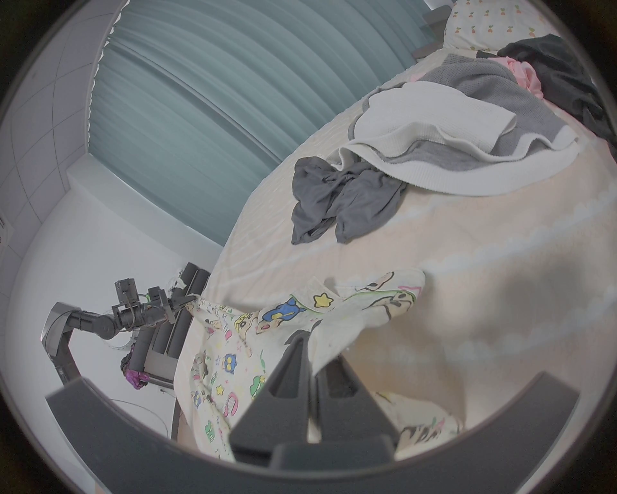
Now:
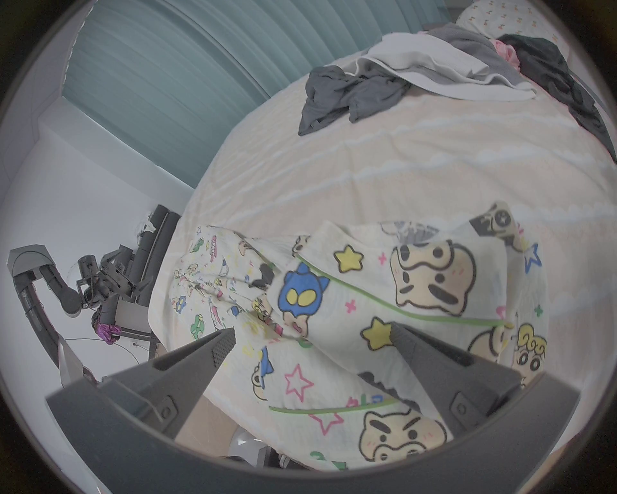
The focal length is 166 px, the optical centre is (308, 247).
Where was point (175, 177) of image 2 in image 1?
[204, 236]
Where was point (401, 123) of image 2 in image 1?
[398, 261]
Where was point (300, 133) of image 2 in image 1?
[293, 243]
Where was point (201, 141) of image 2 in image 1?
[224, 205]
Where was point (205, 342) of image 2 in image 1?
on the gripper
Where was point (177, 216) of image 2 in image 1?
[206, 274]
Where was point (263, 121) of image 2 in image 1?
[271, 200]
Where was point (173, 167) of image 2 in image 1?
[201, 227]
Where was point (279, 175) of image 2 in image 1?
[273, 302]
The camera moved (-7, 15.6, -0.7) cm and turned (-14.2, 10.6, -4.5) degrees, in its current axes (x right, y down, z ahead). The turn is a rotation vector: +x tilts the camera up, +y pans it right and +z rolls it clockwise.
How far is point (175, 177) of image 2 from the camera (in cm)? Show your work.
Same point in image 1: (204, 236)
Lens distortion: too large to triangulate
Depth by eye ≈ 175.3 cm
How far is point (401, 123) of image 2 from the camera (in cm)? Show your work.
Same point in image 1: (398, 261)
Lens distortion: too large to triangulate
Depth by eye ≈ 18.3 cm
